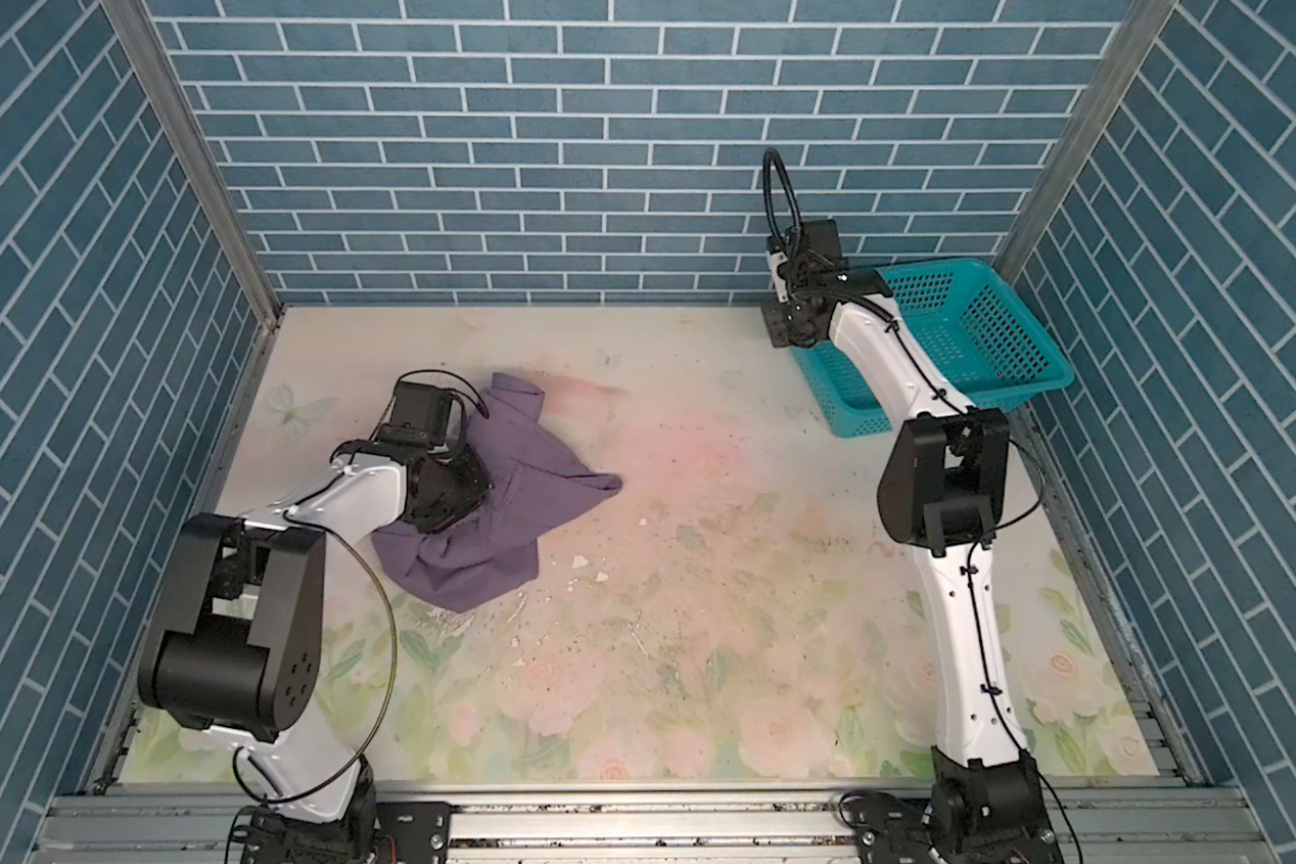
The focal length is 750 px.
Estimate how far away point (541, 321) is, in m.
1.233
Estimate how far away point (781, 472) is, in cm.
105.1
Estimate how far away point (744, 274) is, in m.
1.220
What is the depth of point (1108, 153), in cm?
98.0
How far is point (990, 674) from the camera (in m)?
0.674
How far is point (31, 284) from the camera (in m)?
0.743
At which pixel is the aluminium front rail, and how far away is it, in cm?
(1228, 842), 77.4 cm
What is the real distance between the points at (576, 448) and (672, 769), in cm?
41.9
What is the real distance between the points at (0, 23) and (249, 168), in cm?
36.0
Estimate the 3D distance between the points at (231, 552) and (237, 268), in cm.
78.4
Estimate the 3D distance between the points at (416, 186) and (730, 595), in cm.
71.0
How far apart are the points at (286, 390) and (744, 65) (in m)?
0.789
